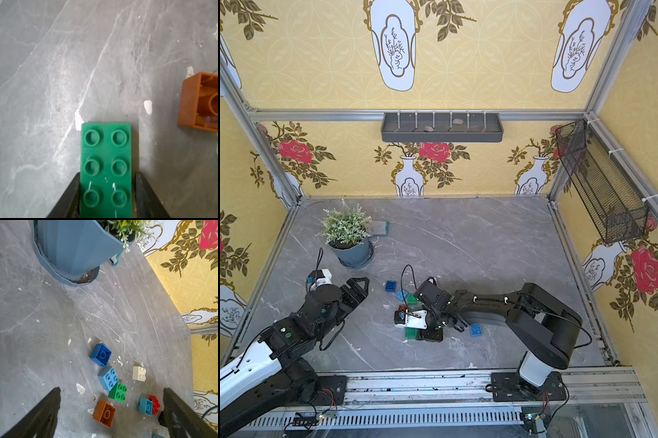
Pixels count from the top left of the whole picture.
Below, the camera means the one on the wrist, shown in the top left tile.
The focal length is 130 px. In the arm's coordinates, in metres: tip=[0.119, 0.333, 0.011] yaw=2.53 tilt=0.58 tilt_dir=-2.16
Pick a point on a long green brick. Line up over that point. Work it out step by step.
Long green brick: pixel (105, 169)
Spot straight below the gripper: (107, 179)
Offset right in the picture ≈ -0.001 m
Offset up in the picture ≈ 0.012 m
Picture right, in the arm's axes = (cos(yaw), sin(yaw)) = (cos(2.53), sin(2.53)) = (-0.819, 0.574)
Picture up, in the arm's axes = (-sin(yaw), cos(yaw)) = (-0.574, -0.819)
Move = offset right × picture right + offset up × picture up = -0.001 × (-0.819, 0.574) + 0.012 × (-0.574, -0.819) = (-0.006, -0.010) m
Target = tip + move = (0.119, 0.333) + (-0.006, -0.010) = (0.113, 0.323) m
Length of the move = √((-0.006)² + (-0.010)²) = 0.012 m
Already lined up (within 0.02 m)? 0.012 < 0.02, so yes
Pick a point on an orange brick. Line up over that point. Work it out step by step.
Orange brick: pixel (216, 105)
Spot straight below the gripper: (107, 179)
Offset right in the picture ≈ 0.071 m
Offset up in the picture ≈ 0.050 m
Picture right, in the arm's axes = (cos(yaw), sin(yaw)) = (cos(2.53), sin(2.53)) = (-0.819, 0.574)
Picture up, in the arm's axes = (-sin(yaw), cos(yaw)) = (-0.574, -0.819)
Move = offset right × picture right + offset up × picture up = 0.071 × (-0.819, 0.574) + 0.050 × (-0.574, -0.819) = (-0.087, 0.000) m
Target = tip + move = (0.119, 0.333) + (-0.087, 0.000) = (0.032, 0.333) m
Length of the move = √((-0.087)² + 0.000²) = 0.087 m
Already lined up (within 0.02 m)? 0.087 ≥ 0.02, so no
